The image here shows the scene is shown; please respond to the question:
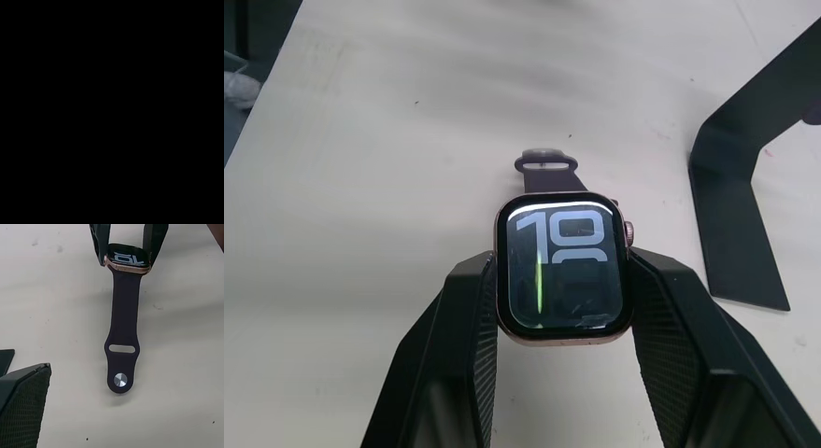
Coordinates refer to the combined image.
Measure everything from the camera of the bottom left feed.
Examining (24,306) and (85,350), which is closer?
(85,350)

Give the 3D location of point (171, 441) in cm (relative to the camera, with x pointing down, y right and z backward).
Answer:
(7.4, 4.1, -18.0)

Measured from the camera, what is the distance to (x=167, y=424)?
18.9 cm

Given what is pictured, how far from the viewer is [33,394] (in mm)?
84

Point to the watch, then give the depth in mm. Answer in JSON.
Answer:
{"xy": [127, 256], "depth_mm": 201}

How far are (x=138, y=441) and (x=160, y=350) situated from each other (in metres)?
0.086

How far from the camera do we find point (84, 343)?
263 millimetres

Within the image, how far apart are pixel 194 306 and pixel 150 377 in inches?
3.91

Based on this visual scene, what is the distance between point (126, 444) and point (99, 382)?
6.0 centimetres

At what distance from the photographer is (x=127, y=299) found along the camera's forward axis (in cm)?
20.0

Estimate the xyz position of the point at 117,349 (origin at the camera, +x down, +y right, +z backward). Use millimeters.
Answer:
(11, 4, -224)

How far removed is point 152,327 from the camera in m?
0.261

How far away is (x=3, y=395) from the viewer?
0.227ft

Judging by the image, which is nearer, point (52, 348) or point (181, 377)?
point (181, 377)

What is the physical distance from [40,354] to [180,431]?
0.503 feet

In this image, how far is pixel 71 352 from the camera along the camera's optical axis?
257 mm

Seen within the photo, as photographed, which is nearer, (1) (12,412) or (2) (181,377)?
(1) (12,412)

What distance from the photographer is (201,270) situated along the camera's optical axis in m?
0.313
